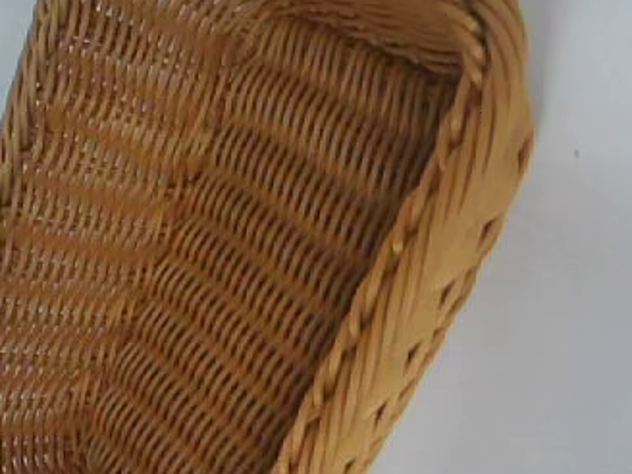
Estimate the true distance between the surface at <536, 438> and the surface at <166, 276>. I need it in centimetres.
approx. 16.3 centimeters
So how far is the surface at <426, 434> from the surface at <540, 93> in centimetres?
approx. 11.4 centimeters
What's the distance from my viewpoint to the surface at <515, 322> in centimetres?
approx. 31.3 centimeters
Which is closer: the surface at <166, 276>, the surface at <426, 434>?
the surface at <426, 434>
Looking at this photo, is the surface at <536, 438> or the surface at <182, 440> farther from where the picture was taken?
the surface at <182, 440>
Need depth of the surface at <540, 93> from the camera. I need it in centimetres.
approx. 32.0 centimeters
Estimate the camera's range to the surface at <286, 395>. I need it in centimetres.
approx. 35.4 centimeters
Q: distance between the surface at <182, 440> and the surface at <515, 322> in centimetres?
approx. 14.2 centimeters
